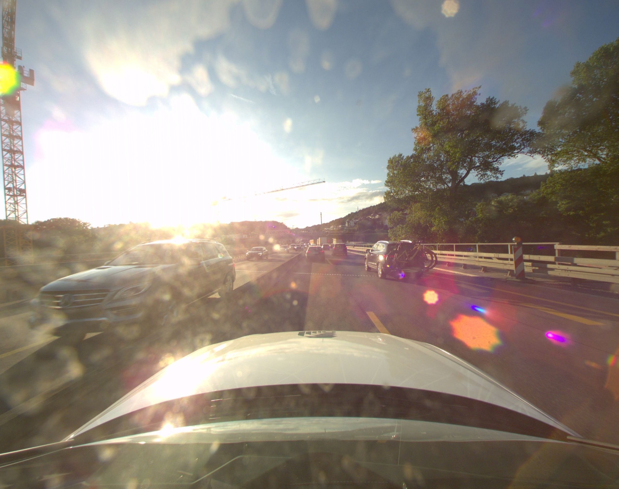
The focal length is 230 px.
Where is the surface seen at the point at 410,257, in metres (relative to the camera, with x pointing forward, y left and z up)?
(7.91, -3.32, -0.48)

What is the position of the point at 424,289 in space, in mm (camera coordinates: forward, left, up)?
(7563, -3609, -1478)

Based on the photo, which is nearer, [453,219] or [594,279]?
[594,279]

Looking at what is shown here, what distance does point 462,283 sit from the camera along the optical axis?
8118 millimetres

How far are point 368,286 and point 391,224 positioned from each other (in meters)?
40.3

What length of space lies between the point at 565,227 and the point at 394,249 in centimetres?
3163

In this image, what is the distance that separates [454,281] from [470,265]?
4.74 metres

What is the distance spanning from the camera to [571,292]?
6019mm

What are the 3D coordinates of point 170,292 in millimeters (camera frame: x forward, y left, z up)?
(4588, 2839, -965)

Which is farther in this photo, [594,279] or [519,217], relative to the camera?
[519,217]

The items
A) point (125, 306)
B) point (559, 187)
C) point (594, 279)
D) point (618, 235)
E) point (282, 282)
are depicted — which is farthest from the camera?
point (559, 187)

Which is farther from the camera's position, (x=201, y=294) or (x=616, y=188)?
(x=616, y=188)

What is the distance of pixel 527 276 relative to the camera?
320 inches

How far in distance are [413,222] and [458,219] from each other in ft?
24.9

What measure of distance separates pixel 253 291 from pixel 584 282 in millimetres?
9617

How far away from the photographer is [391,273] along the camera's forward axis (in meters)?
8.52

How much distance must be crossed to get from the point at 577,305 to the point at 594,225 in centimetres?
3293

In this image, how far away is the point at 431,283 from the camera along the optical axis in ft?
26.8

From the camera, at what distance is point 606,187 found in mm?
27442

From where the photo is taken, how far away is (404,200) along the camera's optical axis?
39.8 meters

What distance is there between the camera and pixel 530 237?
90.7 ft

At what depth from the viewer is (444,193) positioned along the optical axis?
3662 centimetres

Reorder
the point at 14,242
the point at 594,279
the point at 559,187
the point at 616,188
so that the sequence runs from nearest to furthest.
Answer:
the point at 594,279 < the point at 616,188 < the point at 559,187 < the point at 14,242
